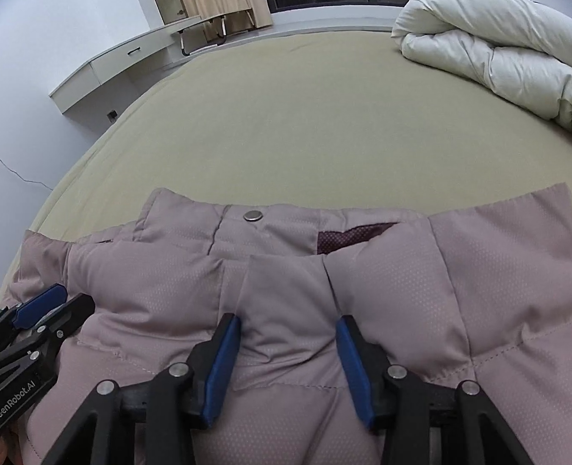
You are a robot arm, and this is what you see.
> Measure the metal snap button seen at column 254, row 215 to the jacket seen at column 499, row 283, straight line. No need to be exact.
Roughly 7 inches in a straight line.
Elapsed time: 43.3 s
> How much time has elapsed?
43.3 seconds
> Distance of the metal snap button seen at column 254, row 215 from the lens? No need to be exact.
About 7 inches.
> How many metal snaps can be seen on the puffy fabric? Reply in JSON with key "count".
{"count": 1}
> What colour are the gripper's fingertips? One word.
Blue
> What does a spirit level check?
It checks whether a surface is level or upright.
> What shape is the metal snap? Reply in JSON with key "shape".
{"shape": "round"}
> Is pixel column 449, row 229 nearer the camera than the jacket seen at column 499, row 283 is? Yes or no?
No.
